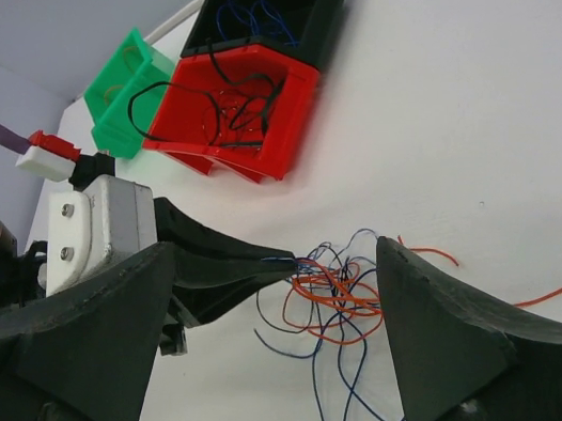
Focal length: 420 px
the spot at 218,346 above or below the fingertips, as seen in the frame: below
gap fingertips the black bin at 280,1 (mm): 427
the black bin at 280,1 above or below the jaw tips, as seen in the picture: above
